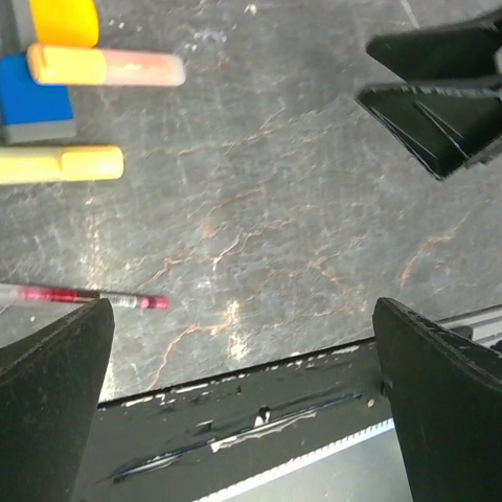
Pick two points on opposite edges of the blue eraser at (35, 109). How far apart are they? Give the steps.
True size ≈ 5.1 cm
Opposite edges: (25, 56), (42, 139)
Size in pixels = √((42 - 25)² + (139 - 56)²) = 85 px
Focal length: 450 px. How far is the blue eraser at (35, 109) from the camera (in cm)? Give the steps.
Depth = focal length · true size / size in pixels = 450 · 5.1 / 85 = 27.0 cm
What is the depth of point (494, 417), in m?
0.077
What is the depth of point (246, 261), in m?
0.428
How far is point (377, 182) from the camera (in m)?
0.522
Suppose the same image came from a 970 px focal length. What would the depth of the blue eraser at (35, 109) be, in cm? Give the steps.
Depth = focal length · true size / size in pixels = 970 · 5.1 / 85 = 58.2 cm
